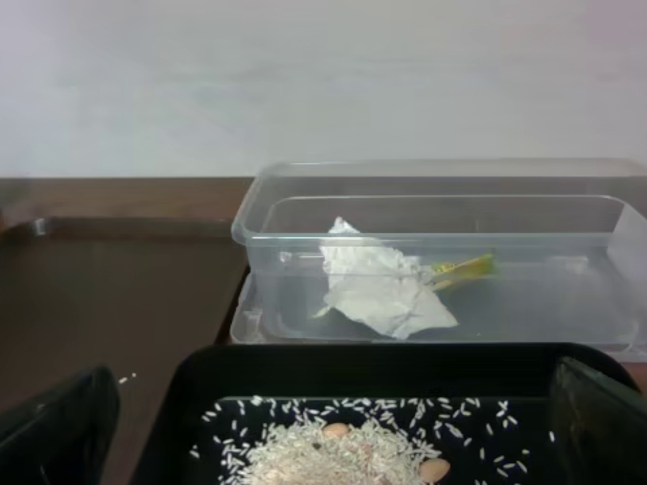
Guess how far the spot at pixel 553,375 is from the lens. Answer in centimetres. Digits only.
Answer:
27.4
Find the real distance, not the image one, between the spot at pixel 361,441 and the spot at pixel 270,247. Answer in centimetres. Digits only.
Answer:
13.4
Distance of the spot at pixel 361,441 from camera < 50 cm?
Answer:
yes
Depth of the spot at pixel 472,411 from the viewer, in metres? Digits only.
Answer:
0.274
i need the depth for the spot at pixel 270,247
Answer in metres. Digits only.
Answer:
0.294
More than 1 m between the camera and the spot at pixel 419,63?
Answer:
no
